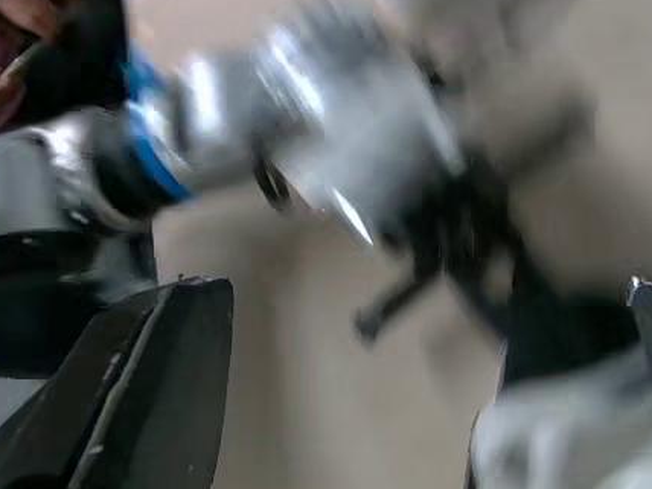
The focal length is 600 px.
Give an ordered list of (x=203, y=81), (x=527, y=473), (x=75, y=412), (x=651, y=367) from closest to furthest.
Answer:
(x=75, y=412), (x=651, y=367), (x=527, y=473), (x=203, y=81)

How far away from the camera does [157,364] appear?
2.77 inches

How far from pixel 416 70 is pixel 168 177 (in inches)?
5.80

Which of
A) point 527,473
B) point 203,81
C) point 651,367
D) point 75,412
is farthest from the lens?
point 203,81

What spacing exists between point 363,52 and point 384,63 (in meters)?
0.012

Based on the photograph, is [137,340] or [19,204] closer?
[137,340]

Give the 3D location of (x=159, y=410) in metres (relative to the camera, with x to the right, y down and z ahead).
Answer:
(-0.018, 0.018, 0.068)

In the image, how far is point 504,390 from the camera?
0.201m

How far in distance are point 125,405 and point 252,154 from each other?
235 millimetres

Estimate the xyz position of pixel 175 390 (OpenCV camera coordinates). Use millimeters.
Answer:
(-18, 18, 74)

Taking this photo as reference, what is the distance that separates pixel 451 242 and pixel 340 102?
6.5cm

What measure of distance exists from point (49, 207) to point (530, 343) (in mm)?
255

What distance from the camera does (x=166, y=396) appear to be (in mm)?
71

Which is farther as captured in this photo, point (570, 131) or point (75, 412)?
point (570, 131)

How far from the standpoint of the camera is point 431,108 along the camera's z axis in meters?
0.204

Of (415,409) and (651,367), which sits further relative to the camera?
(415,409)

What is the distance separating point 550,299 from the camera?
20.8 centimetres

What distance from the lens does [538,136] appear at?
251 millimetres

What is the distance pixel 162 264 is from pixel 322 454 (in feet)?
0.564

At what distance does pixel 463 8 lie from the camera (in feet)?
1.029

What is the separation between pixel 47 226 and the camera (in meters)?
0.325

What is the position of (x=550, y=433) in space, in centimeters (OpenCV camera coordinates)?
(7.1, 5.9, 18.3)

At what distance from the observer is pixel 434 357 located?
0.763 feet
